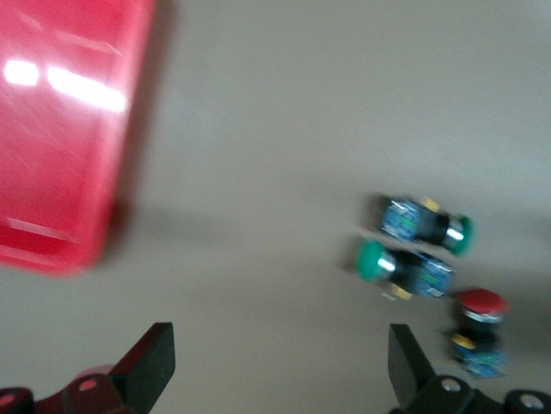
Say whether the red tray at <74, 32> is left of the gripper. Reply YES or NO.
YES.
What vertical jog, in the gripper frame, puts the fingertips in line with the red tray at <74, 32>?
7.6 in up.
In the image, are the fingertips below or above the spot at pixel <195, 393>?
Above.
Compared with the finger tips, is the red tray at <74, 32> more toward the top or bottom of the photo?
Top.
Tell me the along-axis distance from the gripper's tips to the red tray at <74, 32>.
Approximately 5.9 in.
